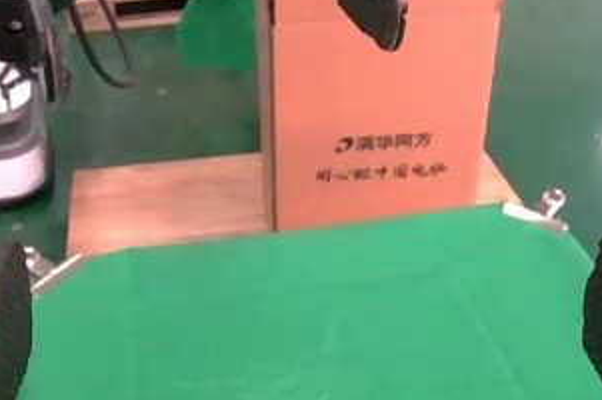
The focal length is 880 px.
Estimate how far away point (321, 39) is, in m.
1.423
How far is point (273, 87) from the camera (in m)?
1.474
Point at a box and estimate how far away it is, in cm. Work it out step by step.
Pixel: (373, 113)
Opposite edges: (267, 62), (495, 52)
Apparent span = √((495 - 267)² + (62 - 52)²) = 228 px
Physical span ≈ 37.9 cm
Depth = focal length · physical span / apparent span = 880 · 37.9 / 228 = 146.3 cm
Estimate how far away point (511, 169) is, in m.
2.085
